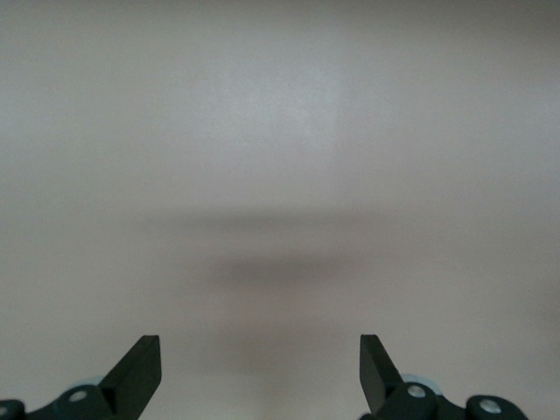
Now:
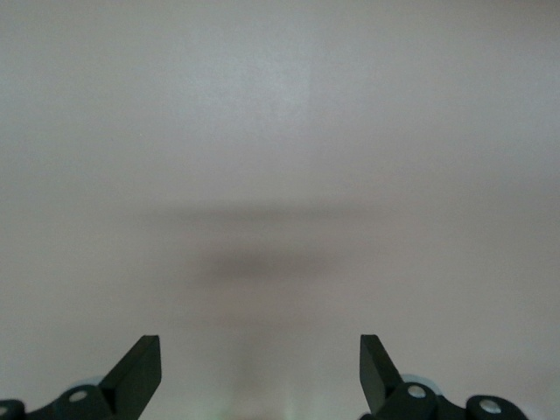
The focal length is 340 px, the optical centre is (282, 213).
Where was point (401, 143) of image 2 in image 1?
[426, 186]
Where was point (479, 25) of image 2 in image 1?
[502, 73]
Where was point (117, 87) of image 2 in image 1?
[153, 135]
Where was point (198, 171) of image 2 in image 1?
[228, 214]
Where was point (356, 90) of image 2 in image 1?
[382, 136]
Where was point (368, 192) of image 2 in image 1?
[394, 234]
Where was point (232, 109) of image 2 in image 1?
[262, 155]
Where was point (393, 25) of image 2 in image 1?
[417, 75]
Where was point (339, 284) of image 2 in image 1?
[365, 324]
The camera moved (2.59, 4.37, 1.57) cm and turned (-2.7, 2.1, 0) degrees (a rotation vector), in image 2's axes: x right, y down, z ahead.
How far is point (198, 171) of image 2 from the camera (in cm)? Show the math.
Same point in image 1: (228, 214)
Lens distortion: small
Corrected for the turn = (228, 214) rotated by (2.7, -2.1, 0) degrees = (215, 198)
Parallax in y = 198 − 171 = 27 px
Pixels from centre = 198 − 213 = -15 px
Depth = (focal length × move down − pixels from centre × move ahead) ÷ parallax = (340 × 4.37 − (-15) × 1.57) ÷ 27 = (1485.8 − (-23.55)) ÷ 27 = 1509.35 ÷ 27 = 55.9 cm
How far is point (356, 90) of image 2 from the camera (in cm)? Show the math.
Same point in image 1: (382, 136)
Lens distortion: small
Corrected for the turn = (382, 136) rotated by (2.7, -2.1, 0) degrees = (370, 120)
Parallax in y = 120 − 90 = 30 px
Pixels from centre = 120 − 213 = -93 px
Depth = (focal length × move down − pixels from centre × move ahead) ÷ parallax = (340 × 4.37 − (-93) × 1.57) ÷ 30 = (1485.8 − (-146.01)) ÷ 30 = 1631.81 ÷ 30 = 54.4 cm
